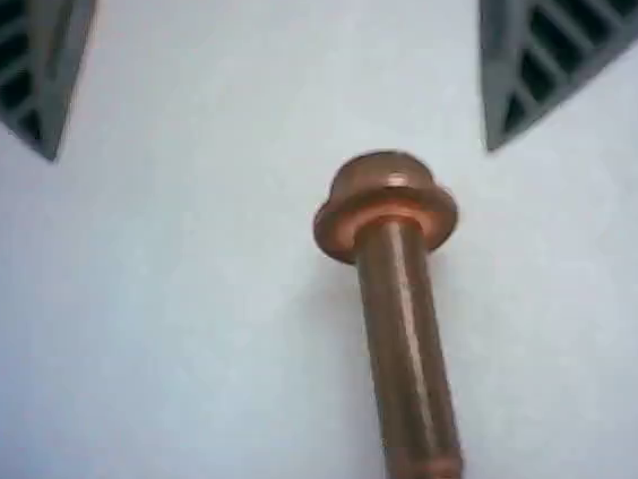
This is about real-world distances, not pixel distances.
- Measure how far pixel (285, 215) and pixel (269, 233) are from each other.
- 0.9 centimetres
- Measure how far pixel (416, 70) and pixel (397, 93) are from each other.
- 0.9 centimetres
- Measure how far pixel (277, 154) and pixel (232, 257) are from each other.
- 4.3 centimetres
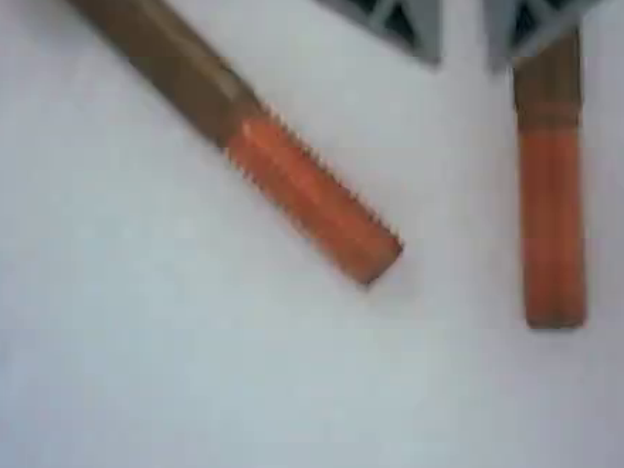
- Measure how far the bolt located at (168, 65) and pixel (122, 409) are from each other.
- 11.5 centimetres
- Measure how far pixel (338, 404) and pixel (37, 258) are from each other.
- 11.2 centimetres
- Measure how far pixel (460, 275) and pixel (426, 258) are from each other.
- 1.2 centimetres
